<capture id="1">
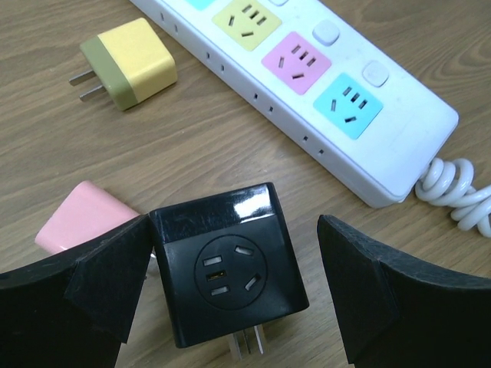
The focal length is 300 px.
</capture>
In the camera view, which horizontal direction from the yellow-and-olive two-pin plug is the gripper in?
Right
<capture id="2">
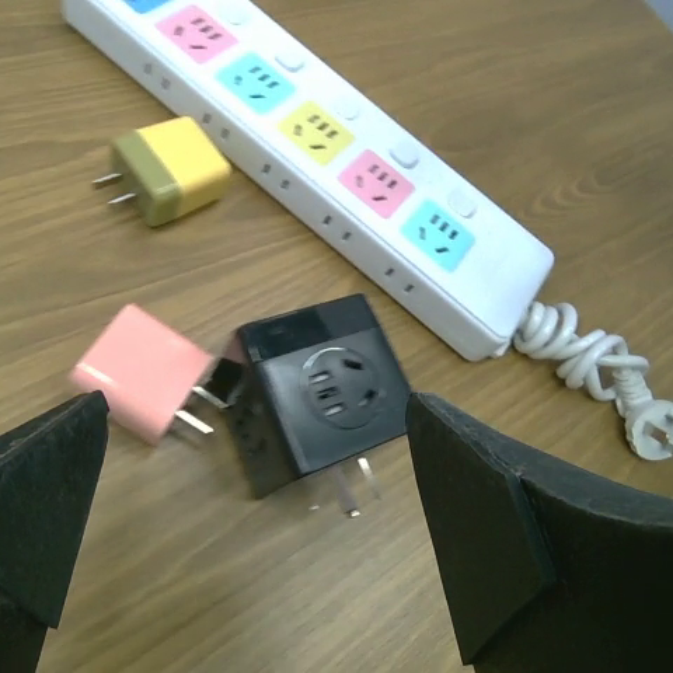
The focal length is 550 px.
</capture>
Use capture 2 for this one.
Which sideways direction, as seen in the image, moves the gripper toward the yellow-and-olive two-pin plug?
Left
